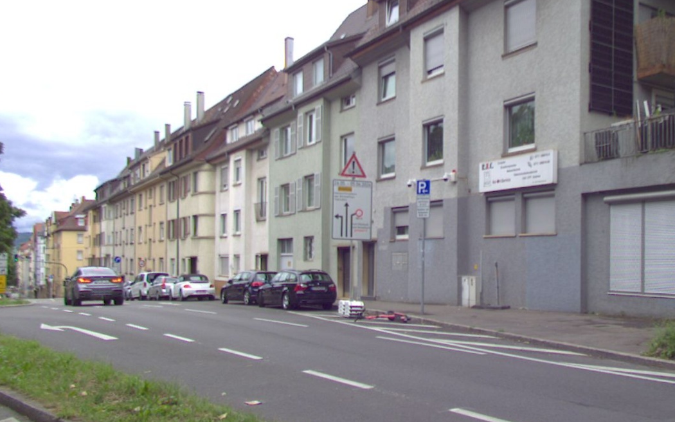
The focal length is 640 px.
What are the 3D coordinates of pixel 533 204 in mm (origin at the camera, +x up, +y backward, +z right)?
(184, -18069, 5686)

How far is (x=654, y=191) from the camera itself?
1449cm

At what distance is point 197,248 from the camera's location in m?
45.6

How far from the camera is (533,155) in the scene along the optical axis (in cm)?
1796

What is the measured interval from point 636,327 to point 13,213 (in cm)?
3899

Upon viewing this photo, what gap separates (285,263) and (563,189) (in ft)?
66.2

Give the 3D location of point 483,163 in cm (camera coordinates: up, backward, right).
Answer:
(146, -1997, 461)

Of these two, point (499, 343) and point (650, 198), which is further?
point (650, 198)

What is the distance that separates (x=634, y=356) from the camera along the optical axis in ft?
31.6

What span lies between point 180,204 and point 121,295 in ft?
72.8

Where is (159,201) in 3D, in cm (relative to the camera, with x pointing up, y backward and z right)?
(76, -5665, -1482)

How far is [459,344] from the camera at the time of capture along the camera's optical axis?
486 inches

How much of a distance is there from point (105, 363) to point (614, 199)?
1184cm

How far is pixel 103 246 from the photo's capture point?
259 ft

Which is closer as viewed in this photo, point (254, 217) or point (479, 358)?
point (479, 358)

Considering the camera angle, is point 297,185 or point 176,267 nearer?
point 297,185

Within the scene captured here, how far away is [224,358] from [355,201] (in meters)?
9.57

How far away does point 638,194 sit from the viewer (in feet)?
48.8

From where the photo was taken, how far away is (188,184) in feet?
158

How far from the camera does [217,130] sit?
49.0 m

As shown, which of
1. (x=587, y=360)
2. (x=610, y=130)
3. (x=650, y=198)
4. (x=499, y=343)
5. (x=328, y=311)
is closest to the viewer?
(x=587, y=360)

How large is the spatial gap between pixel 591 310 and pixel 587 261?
1.25m

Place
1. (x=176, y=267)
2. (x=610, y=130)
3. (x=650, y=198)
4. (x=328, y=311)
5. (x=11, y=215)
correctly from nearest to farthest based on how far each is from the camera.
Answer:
(x=650, y=198) < (x=610, y=130) < (x=328, y=311) < (x=11, y=215) < (x=176, y=267)
